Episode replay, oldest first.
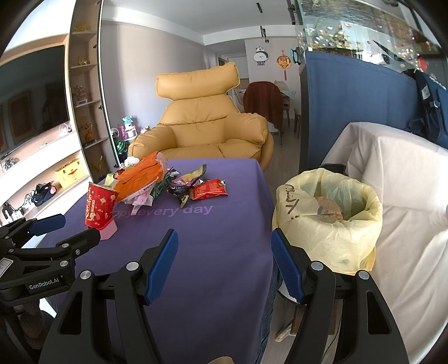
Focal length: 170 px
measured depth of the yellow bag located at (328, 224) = 236 millimeters
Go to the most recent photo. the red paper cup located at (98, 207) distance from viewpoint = 266 millimeters
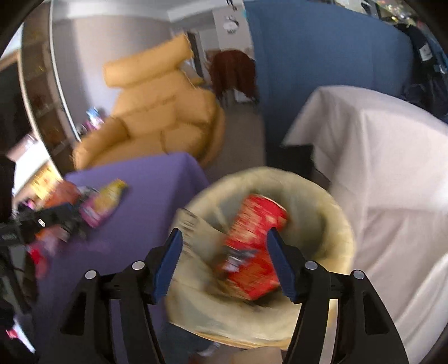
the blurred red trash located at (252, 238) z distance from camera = 215 millimeters
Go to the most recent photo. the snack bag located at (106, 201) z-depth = 311 millimeters
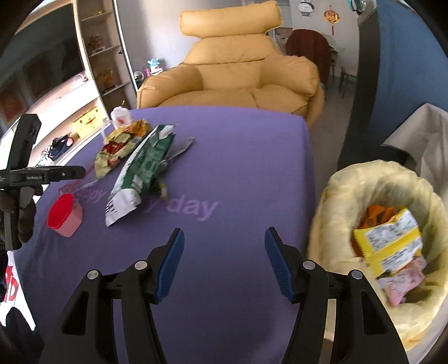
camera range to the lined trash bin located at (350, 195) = 156 millimeters
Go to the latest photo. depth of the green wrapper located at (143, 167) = 202 millimeters
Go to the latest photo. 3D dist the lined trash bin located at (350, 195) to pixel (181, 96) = 692 millimeters
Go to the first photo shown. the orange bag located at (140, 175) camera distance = 360 millimeters
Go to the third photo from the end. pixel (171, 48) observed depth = 2555 millimeters
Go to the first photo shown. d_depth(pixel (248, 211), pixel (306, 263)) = 268 millimeters
